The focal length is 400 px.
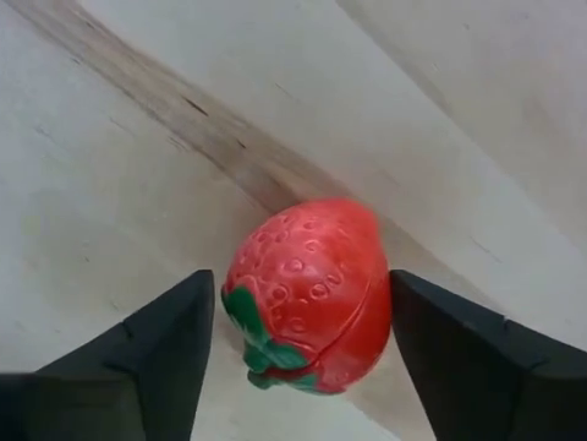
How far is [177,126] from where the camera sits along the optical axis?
0.111 meters

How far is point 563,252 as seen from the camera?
0.130 metres

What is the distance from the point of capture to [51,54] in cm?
10.4

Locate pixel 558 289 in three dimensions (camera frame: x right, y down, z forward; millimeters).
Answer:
(86, 23, 134)

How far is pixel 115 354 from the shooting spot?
2.36 inches

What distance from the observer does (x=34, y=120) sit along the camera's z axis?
0.108 metres

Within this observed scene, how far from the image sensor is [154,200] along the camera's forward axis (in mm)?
117

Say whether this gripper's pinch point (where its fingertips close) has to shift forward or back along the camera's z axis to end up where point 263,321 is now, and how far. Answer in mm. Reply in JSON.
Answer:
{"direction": "back", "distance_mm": 23}

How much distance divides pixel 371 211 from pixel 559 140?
2.29 inches

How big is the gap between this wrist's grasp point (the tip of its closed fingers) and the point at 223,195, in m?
0.037

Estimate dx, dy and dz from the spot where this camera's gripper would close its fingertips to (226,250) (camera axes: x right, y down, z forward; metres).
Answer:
(-0.025, -0.009, 0.013)

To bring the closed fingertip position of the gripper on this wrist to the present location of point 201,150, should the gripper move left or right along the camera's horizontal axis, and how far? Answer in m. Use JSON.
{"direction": "left", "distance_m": 0.031}

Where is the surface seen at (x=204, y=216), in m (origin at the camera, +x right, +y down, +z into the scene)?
(-0.027, -0.001, 0.119)

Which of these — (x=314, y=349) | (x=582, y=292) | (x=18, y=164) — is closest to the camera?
(x=314, y=349)

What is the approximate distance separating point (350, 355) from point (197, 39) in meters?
0.089

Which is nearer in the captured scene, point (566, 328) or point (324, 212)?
point (324, 212)

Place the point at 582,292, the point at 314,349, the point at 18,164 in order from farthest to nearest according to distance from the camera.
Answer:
the point at 582,292
the point at 18,164
the point at 314,349

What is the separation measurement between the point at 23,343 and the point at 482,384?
13.6 cm

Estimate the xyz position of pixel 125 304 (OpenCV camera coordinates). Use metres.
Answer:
(-0.054, 0.027, 0.125)

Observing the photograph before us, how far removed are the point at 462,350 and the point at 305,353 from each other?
3.1 centimetres

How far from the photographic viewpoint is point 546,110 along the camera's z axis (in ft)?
0.383

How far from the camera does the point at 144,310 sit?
3.05 inches

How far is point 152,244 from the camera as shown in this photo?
0.395 feet

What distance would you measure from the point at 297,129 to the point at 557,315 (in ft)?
0.350

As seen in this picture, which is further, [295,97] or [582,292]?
[582,292]

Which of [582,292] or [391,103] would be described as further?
[582,292]

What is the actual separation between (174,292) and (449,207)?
0.277ft
